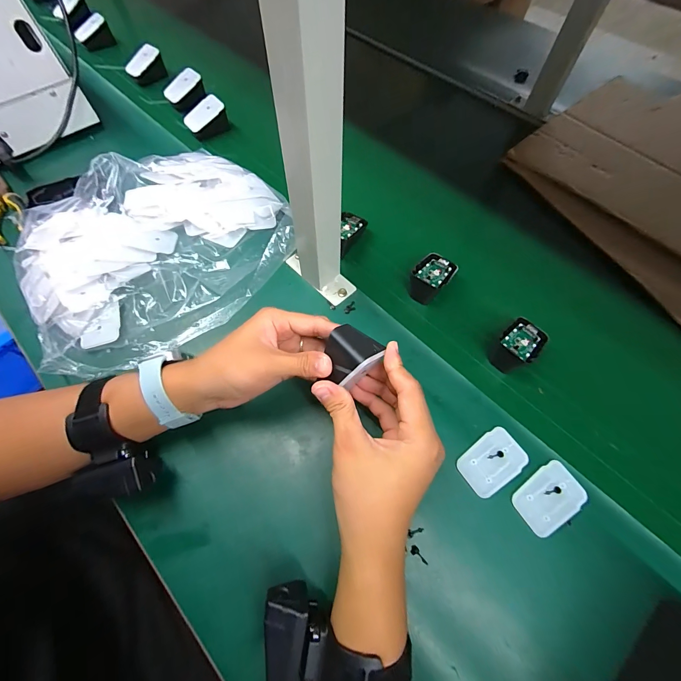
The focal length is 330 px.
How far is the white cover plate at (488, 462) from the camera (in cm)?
33.0
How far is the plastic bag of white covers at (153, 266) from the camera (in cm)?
41.5
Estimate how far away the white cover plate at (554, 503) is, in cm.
31.6
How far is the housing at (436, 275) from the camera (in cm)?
42.5
